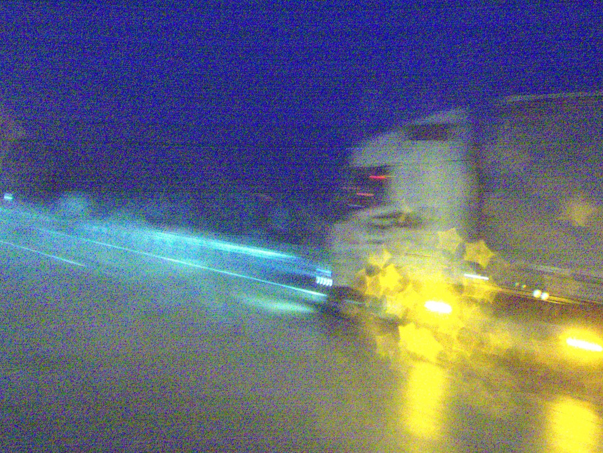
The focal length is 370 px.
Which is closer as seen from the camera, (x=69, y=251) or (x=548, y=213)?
(x=548, y=213)

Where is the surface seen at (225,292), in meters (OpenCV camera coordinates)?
(-1.75, 1.48, 8.65)

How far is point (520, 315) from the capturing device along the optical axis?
5397 mm

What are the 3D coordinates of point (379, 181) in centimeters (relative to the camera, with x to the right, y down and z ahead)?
(144, -79, 680)

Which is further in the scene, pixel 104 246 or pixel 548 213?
pixel 104 246

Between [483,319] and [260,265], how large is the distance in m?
11.4

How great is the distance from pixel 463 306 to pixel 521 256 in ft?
3.76

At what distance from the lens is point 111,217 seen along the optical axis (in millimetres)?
21896

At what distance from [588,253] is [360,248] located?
11.0 ft

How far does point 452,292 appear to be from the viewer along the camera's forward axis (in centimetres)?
586

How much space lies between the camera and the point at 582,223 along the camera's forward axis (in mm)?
5040

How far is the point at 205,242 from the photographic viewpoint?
57.8ft

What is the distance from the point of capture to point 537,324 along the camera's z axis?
5224 mm

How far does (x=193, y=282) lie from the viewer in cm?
967

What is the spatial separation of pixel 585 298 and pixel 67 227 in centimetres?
2754

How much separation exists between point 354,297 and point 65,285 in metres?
5.47

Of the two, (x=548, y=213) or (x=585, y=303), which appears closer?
(x=585, y=303)

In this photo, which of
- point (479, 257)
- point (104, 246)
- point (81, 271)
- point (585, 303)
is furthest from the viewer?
point (104, 246)

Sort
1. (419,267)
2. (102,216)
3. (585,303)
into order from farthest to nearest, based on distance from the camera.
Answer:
(102,216) > (419,267) > (585,303)

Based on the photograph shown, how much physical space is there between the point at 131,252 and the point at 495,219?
44.5 ft

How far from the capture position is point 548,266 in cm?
523

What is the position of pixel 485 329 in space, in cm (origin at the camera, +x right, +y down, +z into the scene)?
(281, 151, 555)

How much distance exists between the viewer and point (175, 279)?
943cm
